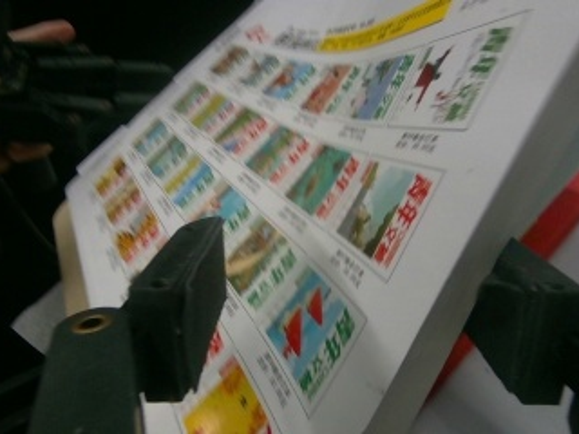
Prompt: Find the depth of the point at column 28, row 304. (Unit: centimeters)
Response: 138.6 centimeters.

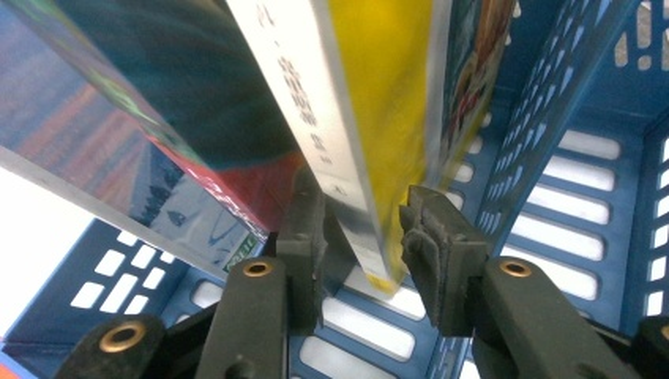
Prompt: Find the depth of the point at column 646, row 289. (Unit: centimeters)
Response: 16.9 centimeters.

